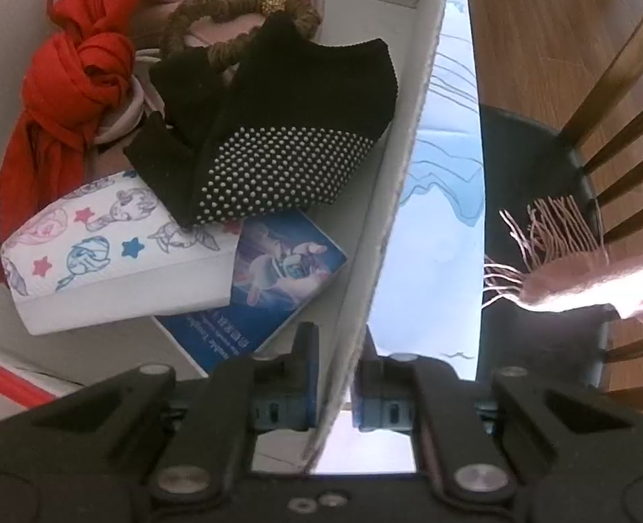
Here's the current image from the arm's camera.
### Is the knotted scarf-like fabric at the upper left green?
No, the knotted fabric is red.

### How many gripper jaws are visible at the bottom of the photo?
Two gripper jaws are visible.

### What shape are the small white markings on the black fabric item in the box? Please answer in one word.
Dots

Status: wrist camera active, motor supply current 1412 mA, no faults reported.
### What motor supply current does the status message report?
The reported motor supply current is 1412 mA.

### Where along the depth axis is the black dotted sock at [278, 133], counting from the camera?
7.8 inches

